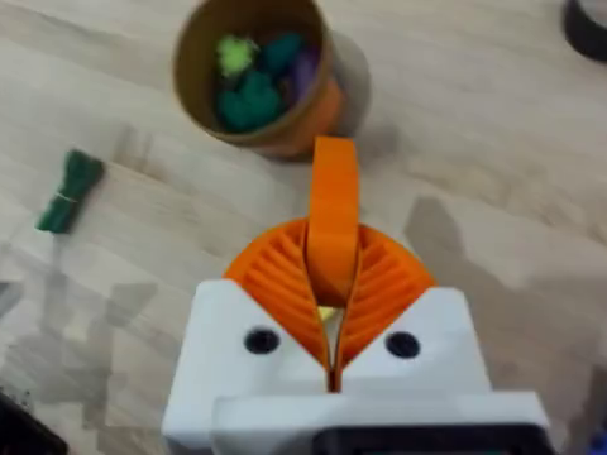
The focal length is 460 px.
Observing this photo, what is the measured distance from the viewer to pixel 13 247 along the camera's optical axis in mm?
558

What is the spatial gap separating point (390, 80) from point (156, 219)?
0.940ft

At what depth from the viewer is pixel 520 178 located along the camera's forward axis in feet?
1.325

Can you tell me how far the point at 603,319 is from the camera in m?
0.366

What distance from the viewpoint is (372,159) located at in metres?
0.447

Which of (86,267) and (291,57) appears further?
(86,267)

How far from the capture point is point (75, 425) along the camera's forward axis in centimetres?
49.3

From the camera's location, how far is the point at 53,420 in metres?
0.502

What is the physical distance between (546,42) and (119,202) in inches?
18.37

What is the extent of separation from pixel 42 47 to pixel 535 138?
59.8cm

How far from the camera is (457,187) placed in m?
0.419

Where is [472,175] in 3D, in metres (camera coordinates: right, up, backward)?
(0.154, 0.048, -0.417)

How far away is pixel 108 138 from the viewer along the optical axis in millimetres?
544

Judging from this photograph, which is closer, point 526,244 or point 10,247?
point 526,244

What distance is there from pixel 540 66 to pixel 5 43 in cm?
65.5

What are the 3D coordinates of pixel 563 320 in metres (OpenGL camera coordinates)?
(0.214, -0.077, -0.374)
